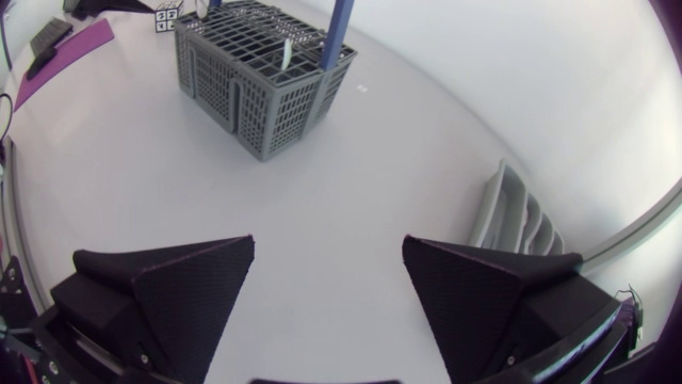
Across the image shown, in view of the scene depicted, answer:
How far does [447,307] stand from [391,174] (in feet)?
0.973

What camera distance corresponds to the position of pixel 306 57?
237mm

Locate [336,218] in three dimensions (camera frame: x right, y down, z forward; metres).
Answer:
(0.006, 0.045, 0.286)

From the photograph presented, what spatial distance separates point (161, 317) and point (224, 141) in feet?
0.923

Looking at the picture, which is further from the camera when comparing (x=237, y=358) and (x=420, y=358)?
(x=420, y=358)

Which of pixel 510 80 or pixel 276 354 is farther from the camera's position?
pixel 510 80

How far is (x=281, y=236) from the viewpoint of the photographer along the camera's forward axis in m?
0.254

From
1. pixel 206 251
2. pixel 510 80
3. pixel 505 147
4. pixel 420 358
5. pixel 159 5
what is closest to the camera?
pixel 206 251

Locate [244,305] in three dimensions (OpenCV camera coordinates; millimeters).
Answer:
(-84, 122, 203)

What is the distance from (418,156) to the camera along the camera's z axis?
395 millimetres

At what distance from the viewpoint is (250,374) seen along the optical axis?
0.543 ft

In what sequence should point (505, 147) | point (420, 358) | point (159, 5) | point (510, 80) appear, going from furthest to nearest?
point (505, 147), point (510, 80), point (159, 5), point (420, 358)

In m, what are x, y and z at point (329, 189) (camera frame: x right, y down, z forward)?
(-0.002, 0.012, 0.304)

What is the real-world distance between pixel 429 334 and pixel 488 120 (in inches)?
23.45

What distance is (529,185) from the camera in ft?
1.714

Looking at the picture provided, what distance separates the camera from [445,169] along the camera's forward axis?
1.328 feet

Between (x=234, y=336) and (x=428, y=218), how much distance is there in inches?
11.53

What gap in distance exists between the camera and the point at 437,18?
1.599ft

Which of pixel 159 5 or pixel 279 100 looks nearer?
pixel 279 100

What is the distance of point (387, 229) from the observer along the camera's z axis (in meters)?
0.300

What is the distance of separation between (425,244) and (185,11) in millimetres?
753

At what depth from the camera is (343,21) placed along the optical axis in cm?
19.2

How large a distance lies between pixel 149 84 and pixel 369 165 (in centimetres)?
38.8
